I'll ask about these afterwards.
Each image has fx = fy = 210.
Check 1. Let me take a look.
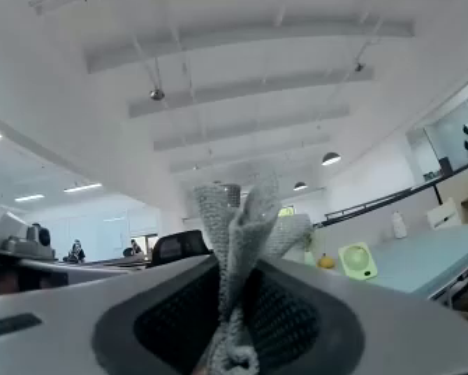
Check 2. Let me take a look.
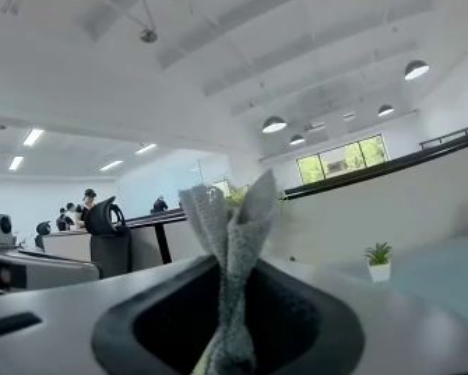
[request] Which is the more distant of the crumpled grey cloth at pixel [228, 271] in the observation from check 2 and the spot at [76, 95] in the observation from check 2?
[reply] The spot at [76, 95] in the observation from check 2 is further.
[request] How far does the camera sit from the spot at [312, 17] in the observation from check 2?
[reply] I'd estimate 9.1 feet.
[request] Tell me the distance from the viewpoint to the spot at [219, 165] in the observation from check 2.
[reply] Estimated at 17.9 feet.
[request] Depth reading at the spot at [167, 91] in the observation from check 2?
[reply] The camera is 11.8 feet from the spot at [167, 91] in the observation from check 2.
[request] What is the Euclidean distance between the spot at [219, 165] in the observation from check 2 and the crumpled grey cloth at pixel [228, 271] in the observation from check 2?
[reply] Approximately 17.7 feet.
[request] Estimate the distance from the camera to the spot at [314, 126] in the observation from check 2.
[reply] It's about 17.9 feet away.
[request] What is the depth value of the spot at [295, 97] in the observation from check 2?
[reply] It's about 17.0 feet away.
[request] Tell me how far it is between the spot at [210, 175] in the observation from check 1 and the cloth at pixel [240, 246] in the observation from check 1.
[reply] My estimate is 20.7 feet.
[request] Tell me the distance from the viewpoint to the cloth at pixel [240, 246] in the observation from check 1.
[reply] Around 0.3 feet.
